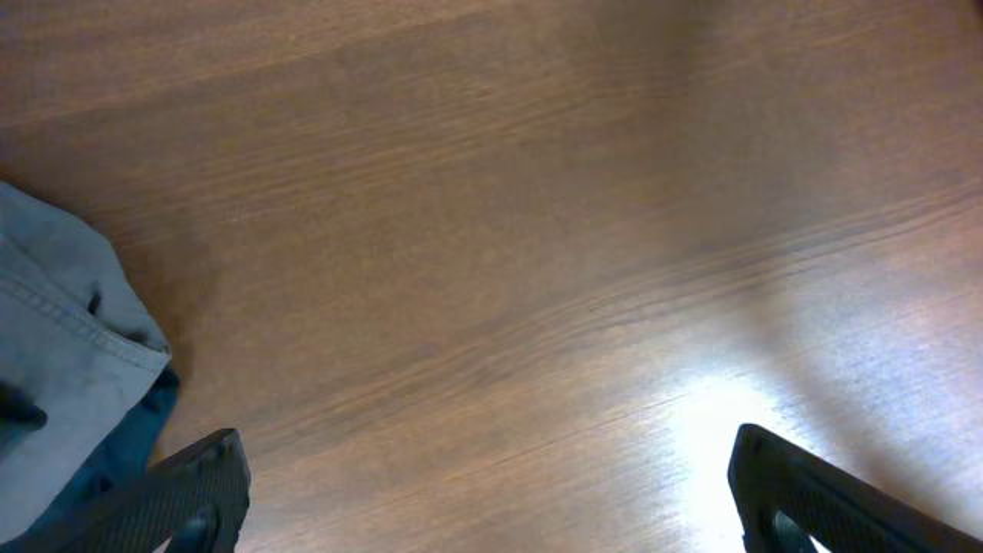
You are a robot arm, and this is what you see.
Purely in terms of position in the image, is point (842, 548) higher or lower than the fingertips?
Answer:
lower
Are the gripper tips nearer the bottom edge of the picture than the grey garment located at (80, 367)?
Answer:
yes
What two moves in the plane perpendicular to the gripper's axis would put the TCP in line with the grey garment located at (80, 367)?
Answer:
23.7 cm to the left, then 10.0 cm down
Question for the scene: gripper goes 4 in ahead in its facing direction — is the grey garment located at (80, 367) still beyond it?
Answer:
yes
